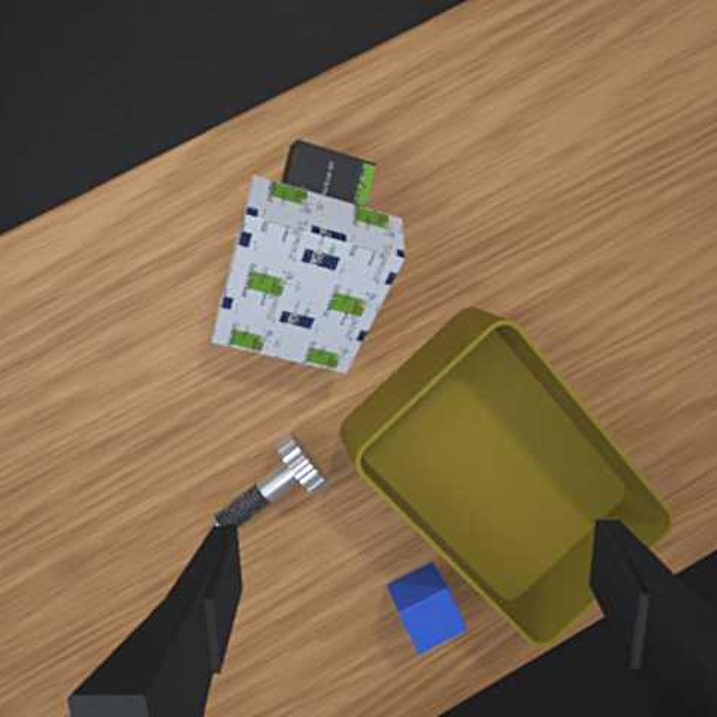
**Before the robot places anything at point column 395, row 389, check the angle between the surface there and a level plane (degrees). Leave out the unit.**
90

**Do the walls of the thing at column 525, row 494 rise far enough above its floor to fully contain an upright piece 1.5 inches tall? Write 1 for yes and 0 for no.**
1

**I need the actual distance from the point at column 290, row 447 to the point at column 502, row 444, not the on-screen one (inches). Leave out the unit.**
7.1

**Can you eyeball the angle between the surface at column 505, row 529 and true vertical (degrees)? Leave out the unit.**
90

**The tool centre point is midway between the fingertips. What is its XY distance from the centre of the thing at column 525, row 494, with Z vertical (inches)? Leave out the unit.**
8.3

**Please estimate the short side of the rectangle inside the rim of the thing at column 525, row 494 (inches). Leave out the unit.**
5.7

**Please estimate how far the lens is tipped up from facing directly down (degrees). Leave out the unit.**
17

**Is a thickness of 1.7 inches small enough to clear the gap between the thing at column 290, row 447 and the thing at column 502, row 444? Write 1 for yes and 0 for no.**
0

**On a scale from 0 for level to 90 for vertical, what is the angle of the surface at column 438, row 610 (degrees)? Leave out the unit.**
0

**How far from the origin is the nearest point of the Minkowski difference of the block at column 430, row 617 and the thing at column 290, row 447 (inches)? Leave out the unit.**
4.5

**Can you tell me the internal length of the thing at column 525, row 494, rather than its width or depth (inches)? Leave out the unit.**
8.8

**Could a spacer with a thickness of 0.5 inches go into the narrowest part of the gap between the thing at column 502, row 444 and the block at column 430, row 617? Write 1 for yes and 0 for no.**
1

